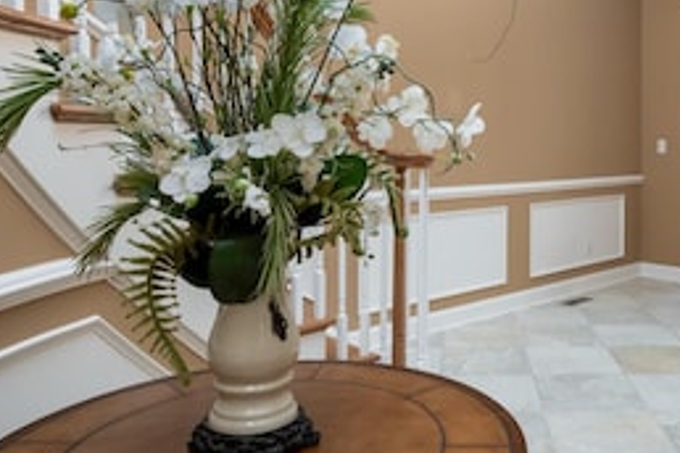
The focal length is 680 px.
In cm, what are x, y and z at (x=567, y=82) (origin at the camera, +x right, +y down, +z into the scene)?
(169, -106, 471)

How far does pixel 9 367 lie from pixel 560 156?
3.99 m

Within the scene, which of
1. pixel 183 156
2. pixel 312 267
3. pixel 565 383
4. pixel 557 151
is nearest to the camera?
pixel 183 156

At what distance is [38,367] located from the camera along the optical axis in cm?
162

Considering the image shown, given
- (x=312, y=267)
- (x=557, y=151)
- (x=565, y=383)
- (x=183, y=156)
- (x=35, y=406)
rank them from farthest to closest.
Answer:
(x=557, y=151) → (x=565, y=383) → (x=312, y=267) → (x=35, y=406) → (x=183, y=156)

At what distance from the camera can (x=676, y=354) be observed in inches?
141

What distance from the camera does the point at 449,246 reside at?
4.16 m

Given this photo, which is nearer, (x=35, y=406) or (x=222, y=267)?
(x=222, y=267)

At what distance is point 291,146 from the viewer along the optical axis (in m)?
0.91

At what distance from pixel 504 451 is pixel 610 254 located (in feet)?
14.9

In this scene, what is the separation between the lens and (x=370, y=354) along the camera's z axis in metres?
2.86

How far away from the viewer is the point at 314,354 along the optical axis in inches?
98.9

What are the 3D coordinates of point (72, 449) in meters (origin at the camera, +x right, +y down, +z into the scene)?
(-0.40, 0.34, 1.20)

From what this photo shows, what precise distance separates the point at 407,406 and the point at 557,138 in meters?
3.86

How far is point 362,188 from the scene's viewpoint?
1.03 m

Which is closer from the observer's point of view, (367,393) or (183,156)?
(183,156)

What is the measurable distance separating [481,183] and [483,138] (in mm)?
289

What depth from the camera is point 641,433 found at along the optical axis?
270 centimetres

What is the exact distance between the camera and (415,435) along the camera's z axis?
1.14m

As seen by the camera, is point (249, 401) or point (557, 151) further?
point (557, 151)

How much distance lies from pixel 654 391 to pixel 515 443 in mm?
2389

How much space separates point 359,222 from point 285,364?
0.83 feet

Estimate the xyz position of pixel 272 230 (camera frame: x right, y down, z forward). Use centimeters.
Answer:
(-8, 0, 93)
